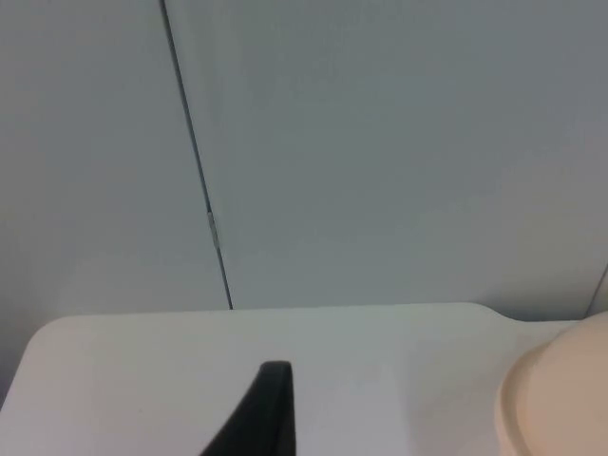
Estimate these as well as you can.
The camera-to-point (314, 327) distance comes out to 63 centimetres.
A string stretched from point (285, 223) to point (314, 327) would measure 13 centimetres.
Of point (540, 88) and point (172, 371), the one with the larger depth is point (172, 371).
